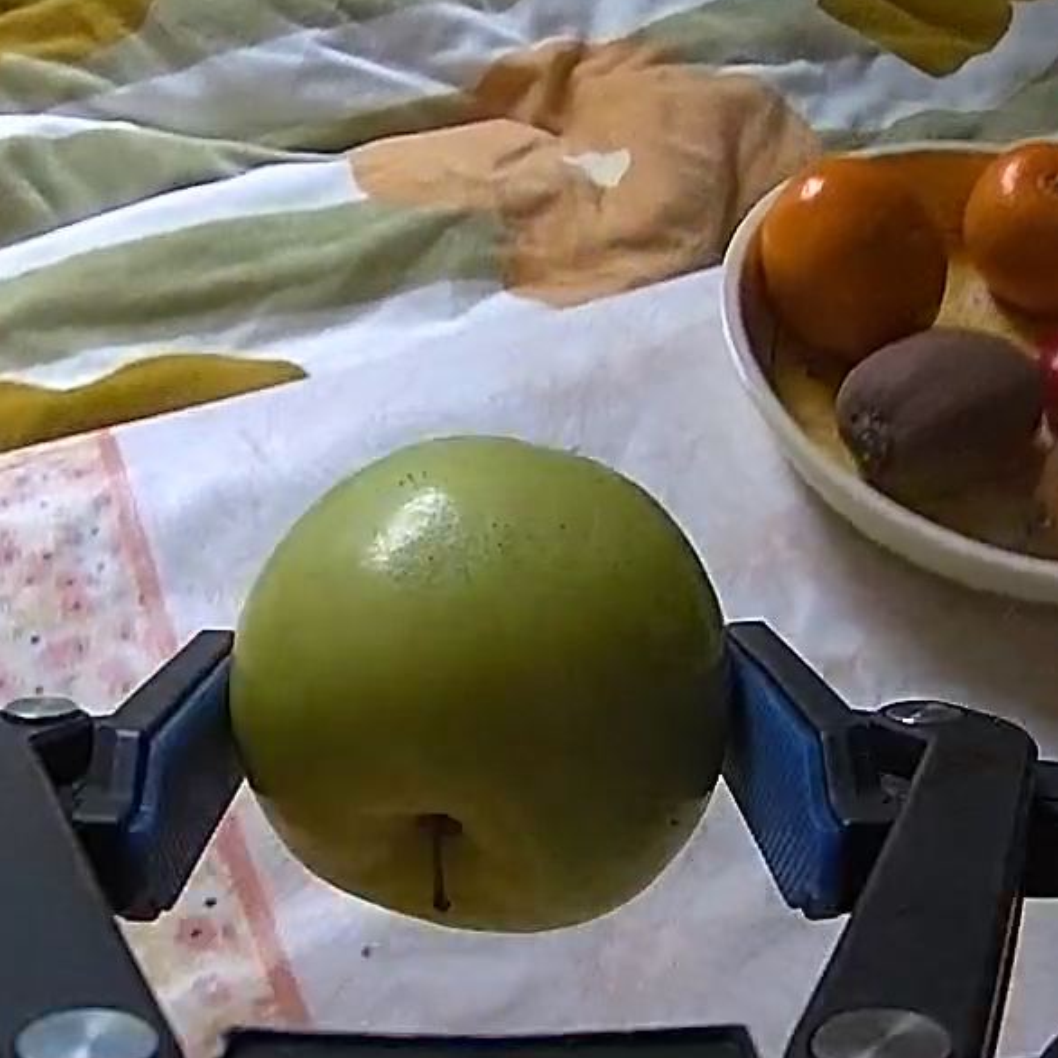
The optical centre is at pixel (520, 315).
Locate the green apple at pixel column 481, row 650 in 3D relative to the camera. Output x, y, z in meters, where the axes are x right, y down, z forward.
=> 0.000, 0.026, 0.118
